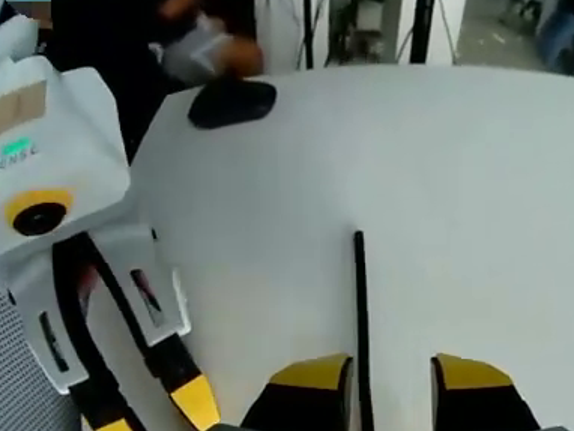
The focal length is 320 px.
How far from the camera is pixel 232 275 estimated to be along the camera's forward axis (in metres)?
0.212

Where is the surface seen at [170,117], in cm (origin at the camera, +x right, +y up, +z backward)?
(-15.0, 11.5, -36.4)

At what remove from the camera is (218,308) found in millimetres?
197

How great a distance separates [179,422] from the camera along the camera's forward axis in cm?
15.2

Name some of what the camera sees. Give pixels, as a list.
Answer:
- black cable [359, 313]

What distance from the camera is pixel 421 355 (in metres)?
0.155

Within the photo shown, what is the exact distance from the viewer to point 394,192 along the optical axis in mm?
238

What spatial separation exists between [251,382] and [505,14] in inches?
180.23

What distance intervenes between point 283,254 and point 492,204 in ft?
0.550

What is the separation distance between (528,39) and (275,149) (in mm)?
3903

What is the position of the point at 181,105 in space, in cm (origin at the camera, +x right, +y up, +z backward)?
(-14.5, 13.6, -38.3)

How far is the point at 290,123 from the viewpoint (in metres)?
0.317

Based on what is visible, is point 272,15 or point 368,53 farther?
point 368,53

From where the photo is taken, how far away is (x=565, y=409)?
105 millimetres

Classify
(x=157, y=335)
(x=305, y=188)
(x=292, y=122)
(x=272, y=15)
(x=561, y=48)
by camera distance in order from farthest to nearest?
1. (x=561, y=48)
2. (x=272, y=15)
3. (x=292, y=122)
4. (x=305, y=188)
5. (x=157, y=335)

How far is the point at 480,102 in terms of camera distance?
314mm

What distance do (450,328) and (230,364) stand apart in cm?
13.2

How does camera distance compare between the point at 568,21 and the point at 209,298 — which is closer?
the point at 209,298
